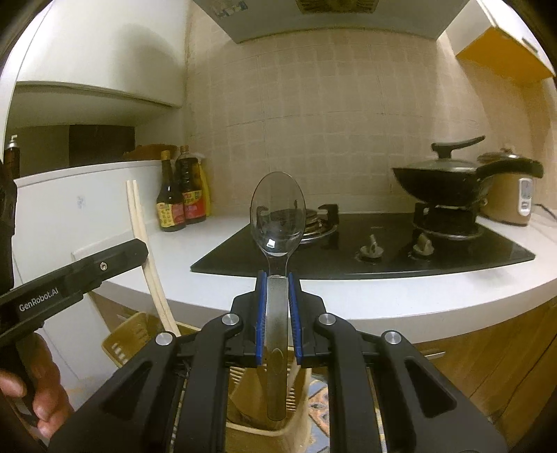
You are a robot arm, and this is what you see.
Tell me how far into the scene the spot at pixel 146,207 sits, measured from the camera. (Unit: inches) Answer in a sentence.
The range from the camera to the spot at pixel 146,207 is 24.6 in.
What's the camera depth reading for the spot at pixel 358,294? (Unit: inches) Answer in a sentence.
From where the picture was taken, the spot at pixel 358,294 is about 9.9 in away.
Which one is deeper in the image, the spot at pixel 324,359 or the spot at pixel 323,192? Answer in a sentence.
Between the spot at pixel 323,192 and the spot at pixel 324,359, the more distant from the lens is the spot at pixel 323,192.
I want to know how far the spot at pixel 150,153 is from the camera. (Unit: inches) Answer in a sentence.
From where the picture was taken, the spot at pixel 150,153 is about 26.1 in away.
